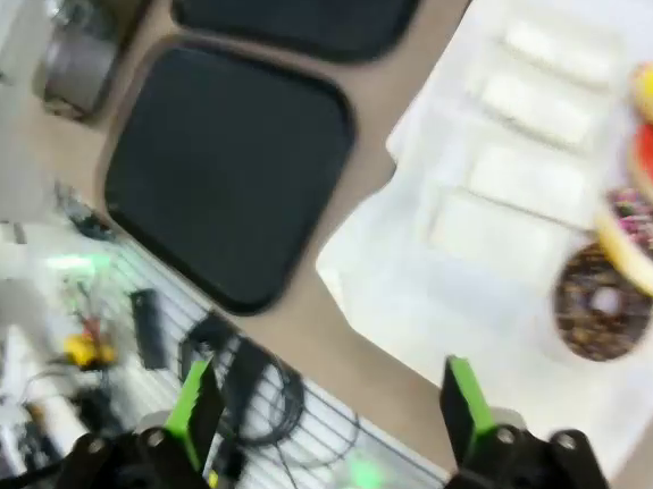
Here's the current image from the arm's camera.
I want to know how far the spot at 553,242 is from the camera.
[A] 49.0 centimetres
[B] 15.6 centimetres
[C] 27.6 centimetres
C
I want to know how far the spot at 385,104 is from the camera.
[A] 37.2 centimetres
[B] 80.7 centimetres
A
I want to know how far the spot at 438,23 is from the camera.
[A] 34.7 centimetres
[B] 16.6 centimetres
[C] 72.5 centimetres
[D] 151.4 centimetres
A
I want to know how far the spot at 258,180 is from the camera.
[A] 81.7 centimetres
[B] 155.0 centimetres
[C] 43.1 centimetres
C
